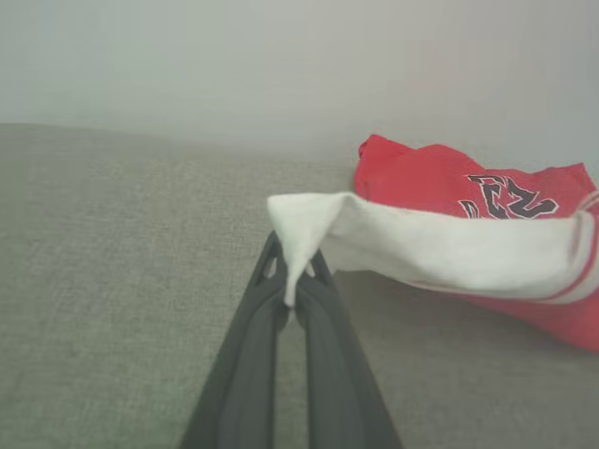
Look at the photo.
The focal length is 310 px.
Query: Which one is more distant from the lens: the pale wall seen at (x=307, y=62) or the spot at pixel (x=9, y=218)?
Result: the pale wall seen at (x=307, y=62)
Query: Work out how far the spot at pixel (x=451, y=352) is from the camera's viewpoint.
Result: about 18.1 cm
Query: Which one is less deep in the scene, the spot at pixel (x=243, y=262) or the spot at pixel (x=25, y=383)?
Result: the spot at pixel (x=25, y=383)
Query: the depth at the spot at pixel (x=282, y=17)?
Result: about 36.3 cm
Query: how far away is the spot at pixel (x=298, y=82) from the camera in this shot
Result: about 41.3 cm
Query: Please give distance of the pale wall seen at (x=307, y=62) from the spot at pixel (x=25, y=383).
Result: about 41.0 cm
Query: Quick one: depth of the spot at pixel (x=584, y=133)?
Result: about 44.5 cm
